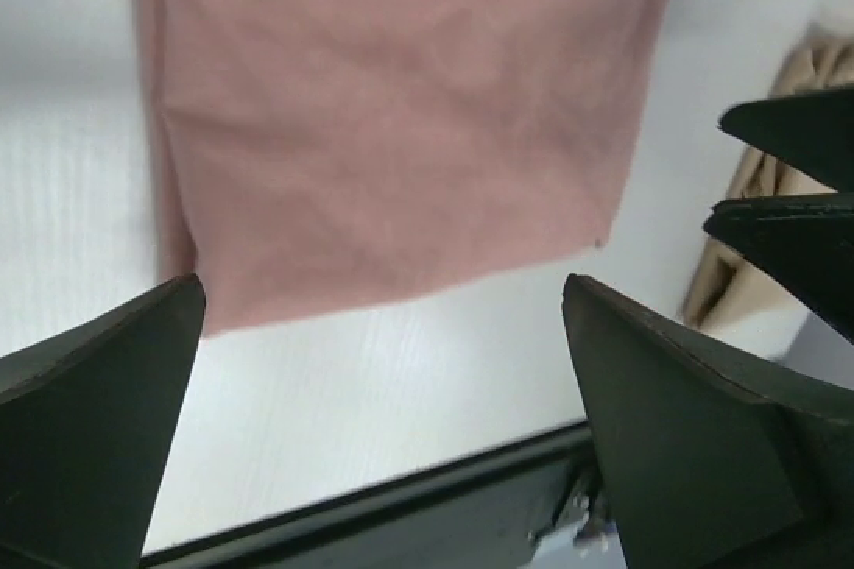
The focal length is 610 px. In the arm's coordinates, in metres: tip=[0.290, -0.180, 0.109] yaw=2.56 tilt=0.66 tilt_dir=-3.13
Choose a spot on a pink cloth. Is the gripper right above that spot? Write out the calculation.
Pink cloth: pixel (399, 27)
Going straight down, the gripper lands at: (227, 155)
Offset right in the image ≈ 0.071 m
Offset up in the image ≈ 0.037 m
Image right, in the arm's axes = (cos(yaw), sin(yaw)) = (cos(2.56), sin(2.56)) = (-0.836, 0.549)
Image up, in the arm's axes = (-sin(yaw), cos(yaw)) = (-0.549, -0.836)
Move = offset right × image right + offset up × image up = 0.071 × (-0.836, 0.549) + 0.037 × (-0.549, -0.836) = (-0.080, 0.008) m
Goal = tip + move = (0.290, -0.180) + (-0.080, 0.008) = (0.210, -0.172) m
Length of the move = √((-0.080)² + 0.008²) = 0.080 m
Lined up (within 0.02 m)? 0.080 ≥ 0.02, so no
